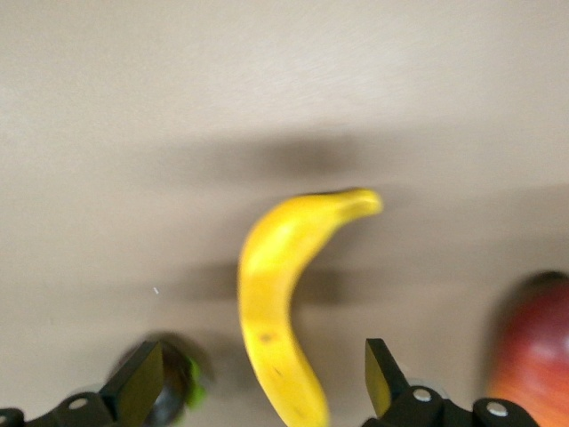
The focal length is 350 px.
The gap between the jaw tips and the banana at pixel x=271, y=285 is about 2.0 inches.
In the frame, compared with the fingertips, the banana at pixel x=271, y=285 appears higher.
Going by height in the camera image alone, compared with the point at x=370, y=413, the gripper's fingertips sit higher.
